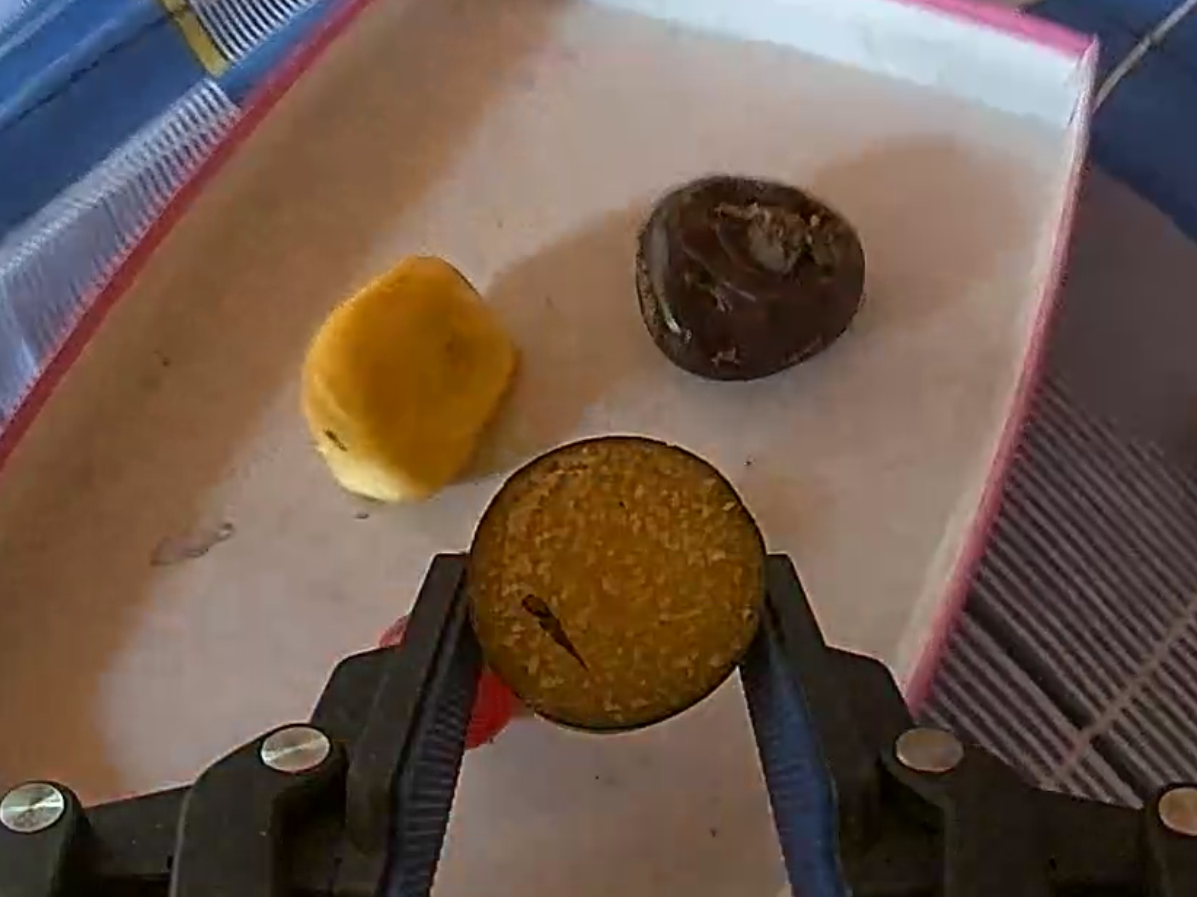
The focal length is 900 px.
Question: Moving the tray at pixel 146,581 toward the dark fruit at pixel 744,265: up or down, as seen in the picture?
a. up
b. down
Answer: a.

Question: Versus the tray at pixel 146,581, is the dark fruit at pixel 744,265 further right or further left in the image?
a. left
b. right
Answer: b.

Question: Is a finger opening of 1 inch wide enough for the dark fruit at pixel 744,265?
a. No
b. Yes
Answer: a.

